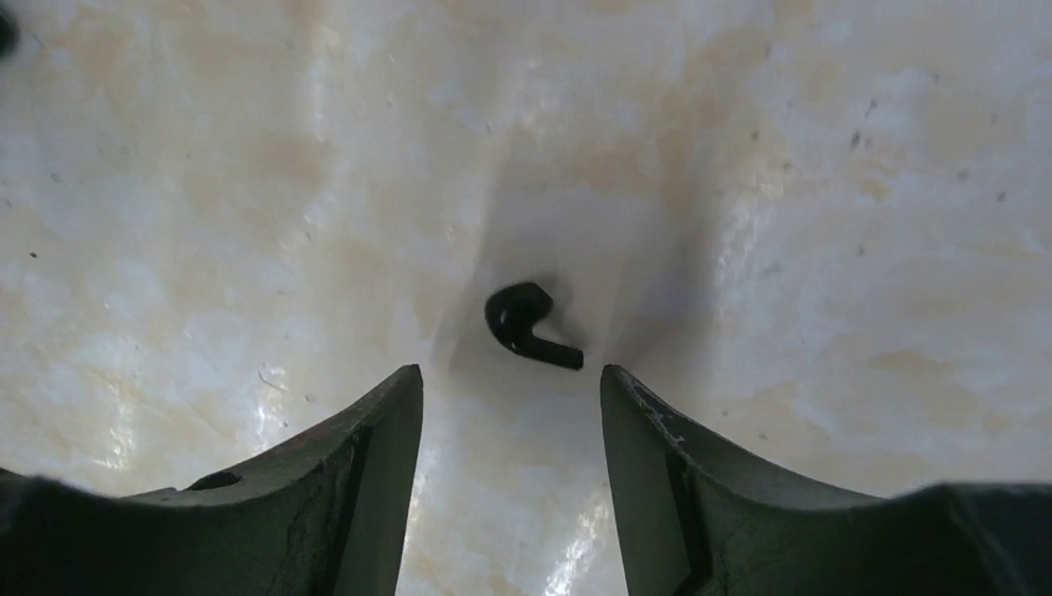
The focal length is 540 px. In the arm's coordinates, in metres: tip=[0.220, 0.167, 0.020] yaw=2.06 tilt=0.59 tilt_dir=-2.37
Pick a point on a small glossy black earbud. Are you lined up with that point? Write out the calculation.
Small glossy black earbud: at (520, 304)
Spot straight below the gripper: (518, 362)
Offset right in the picture ~ 0.001 m
Offset up in the picture ~ 0.019 m
Picture right, in the arm's axes = (cos(yaw), sin(yaw)) = (cos(2.06), sin(2.06)) = (-0.470, 0.883)
Picture up, in the arm's axes = (-sin(yaw), cos(yaw)) = (-0.883, -0.470)
Move = offset right * picture right + offset up * picture up = 0.001 * (-0.470, 0.883) + 0.019 * (-0.883, -0.470) = (-0.017, -0.008) m
New position = tip + move = (0.220, 0.167) + (-0.017, -0.008) = (0.203, 0.159) m
Distance to move = sqrt((-0.017)**2 + (-0.008)**2) = 0.019 m
Lined up (within 0.02 m)? 0.019 < 0.02, so yes
